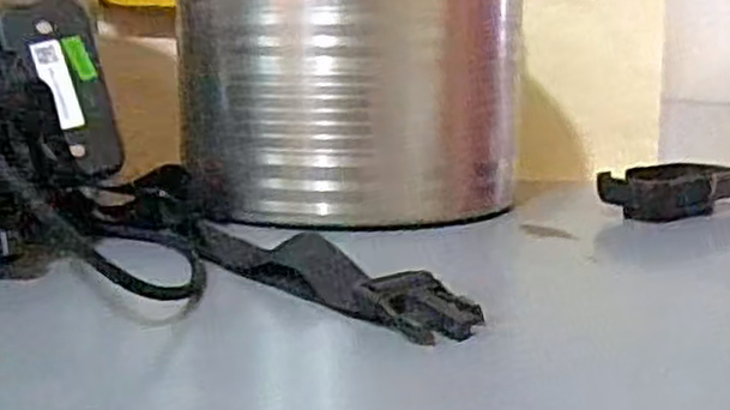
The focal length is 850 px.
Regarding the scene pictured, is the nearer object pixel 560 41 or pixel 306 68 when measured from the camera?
pixel 306 68

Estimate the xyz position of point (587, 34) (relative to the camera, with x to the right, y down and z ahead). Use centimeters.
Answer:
(20.8, -16.0, 78.0)

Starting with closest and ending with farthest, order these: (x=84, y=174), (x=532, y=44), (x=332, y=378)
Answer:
(x=84, y=174)
(x=332, y=378)
(x=532, y=44)

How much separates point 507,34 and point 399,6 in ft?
0.23

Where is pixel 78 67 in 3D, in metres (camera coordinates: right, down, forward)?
(-0.162, -0.078, 0.491)

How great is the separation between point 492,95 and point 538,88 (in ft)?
0.91

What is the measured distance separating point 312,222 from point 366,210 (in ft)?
0.11

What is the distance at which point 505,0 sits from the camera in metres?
0.52

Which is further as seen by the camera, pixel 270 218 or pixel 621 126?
pixel 621 126

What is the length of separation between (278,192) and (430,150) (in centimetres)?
9.6

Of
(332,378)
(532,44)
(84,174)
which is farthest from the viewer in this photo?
(532,44)

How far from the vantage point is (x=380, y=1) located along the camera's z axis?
51.2 centimetres

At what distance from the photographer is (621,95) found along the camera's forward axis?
785mm

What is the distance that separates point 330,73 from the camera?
518 mm

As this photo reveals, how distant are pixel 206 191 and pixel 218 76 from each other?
69 mm

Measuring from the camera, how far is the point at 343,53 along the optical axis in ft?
1.69

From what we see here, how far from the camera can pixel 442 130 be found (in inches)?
20.62

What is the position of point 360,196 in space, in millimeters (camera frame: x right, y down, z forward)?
(-3, -6, 520)

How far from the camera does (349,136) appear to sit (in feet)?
1.70

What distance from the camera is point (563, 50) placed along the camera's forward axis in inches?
30.89

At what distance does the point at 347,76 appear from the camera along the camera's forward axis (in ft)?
1.69

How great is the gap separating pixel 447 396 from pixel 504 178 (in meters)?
0.15

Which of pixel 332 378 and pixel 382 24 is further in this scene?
pixel 332 378
